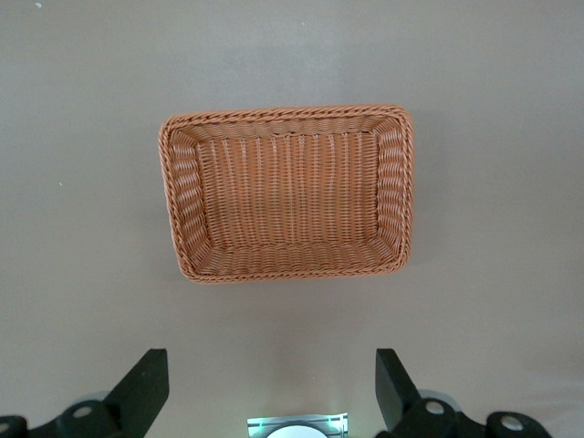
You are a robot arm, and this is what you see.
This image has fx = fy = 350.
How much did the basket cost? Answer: I can't tell the basket's price from a photo.
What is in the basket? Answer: Nothing, it's empty
Measure how far pixel <348, 134> and the brown basket seen at <401, 192> are from each other. Answer: About 4.6 inches
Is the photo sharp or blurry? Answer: The photo looks fairly sharp, with the weave clearly visible.
